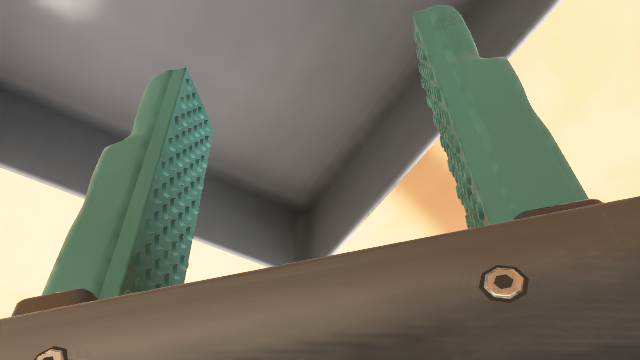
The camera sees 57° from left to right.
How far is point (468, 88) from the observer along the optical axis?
0.356 feet

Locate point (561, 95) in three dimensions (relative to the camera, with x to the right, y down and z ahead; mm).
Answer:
(104, -36, 254)

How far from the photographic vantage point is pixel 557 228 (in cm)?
6.3

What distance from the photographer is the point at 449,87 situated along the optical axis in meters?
0.112

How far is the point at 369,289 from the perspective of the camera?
0.063 metres

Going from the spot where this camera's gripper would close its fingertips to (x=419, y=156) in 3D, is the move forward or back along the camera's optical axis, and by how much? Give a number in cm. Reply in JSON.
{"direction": "forward", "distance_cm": 5.4}

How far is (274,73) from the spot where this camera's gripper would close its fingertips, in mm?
81

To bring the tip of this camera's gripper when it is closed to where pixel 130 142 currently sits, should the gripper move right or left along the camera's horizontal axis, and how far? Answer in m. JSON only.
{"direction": "left", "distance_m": 0.036}

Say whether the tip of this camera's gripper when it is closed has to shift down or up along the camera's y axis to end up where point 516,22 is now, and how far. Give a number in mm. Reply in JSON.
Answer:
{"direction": "up", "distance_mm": 22}

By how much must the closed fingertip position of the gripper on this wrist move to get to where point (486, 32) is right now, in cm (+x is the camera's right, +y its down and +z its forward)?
(5.8, -2.2, 4.5)

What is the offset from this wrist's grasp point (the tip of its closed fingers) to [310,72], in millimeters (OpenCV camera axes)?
(0, -15, 79)

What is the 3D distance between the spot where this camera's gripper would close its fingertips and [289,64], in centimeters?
7.9

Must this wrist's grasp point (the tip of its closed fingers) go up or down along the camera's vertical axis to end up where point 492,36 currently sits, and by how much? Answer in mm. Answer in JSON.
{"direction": "up", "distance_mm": 19}

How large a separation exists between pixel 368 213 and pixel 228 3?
3.60 inches

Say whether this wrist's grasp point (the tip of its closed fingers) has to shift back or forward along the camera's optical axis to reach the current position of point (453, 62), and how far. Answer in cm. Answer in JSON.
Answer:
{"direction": "back", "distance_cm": 3.3}

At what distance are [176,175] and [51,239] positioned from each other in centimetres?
20.3

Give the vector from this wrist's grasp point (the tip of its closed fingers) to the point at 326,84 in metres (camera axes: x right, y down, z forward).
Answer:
(0.006, -0.011, 0.083)

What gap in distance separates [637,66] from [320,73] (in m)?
0.133

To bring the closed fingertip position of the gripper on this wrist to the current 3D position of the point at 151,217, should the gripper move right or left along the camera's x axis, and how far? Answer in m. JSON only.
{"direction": "left", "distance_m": 0.028}

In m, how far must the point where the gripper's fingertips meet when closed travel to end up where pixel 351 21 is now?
0.075
